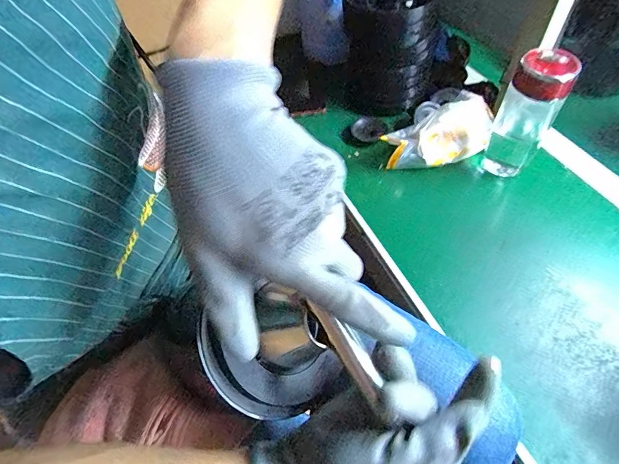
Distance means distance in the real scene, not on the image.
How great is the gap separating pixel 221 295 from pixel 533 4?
0.73 m

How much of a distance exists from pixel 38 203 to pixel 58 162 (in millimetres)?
22

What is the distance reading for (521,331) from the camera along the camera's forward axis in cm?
46.4

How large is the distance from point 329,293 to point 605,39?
0.87 m

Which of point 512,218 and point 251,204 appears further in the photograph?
point 512,218

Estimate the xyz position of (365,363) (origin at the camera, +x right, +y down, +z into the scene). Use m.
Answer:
(0.035, 0.082, 0.243)

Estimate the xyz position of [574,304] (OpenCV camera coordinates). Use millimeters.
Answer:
(318, 87, 469)

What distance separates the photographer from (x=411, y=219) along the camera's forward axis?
0.60 metres

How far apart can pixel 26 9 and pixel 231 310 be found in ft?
0.51

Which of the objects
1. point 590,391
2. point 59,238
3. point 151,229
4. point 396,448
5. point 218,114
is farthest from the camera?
point 590,391

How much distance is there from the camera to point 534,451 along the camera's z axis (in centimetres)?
38.7

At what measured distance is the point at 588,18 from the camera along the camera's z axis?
0.74m

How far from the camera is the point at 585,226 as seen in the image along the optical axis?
53.3cm

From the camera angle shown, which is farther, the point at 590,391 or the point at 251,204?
the point at 590,391

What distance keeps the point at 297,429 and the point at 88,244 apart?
18.3 centimetres

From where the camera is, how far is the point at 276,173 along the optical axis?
0.19 m

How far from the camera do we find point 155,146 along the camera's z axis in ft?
0.93

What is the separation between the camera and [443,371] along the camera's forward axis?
33.0 centimetres

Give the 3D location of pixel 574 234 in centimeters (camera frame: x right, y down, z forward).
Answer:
(35.6, 0.4, 52.6)

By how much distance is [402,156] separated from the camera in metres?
0.60

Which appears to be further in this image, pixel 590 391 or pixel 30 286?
pixel 590 391

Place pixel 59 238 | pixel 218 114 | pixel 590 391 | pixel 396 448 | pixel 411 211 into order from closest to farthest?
1. pixel 218 114
2. pixel 59 238
3. pixel 396 448
4. pixel 590 391
5. pixel 411 211

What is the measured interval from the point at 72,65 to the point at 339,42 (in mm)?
593
